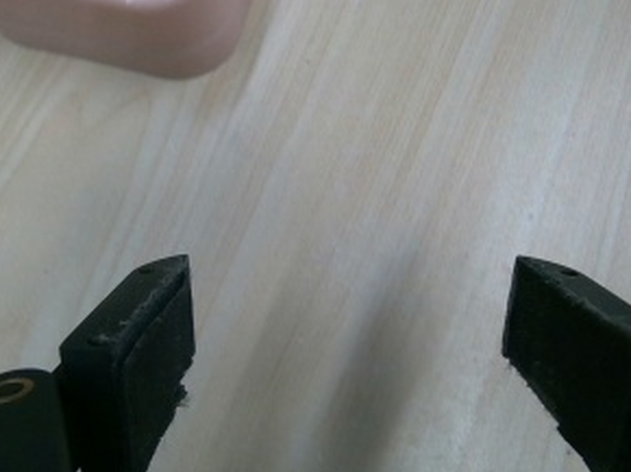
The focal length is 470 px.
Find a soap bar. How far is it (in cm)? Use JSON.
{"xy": [166, 35], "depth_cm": 13.5}
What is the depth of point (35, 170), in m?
0.147
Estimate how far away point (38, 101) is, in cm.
15.1
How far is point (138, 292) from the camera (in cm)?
8.1
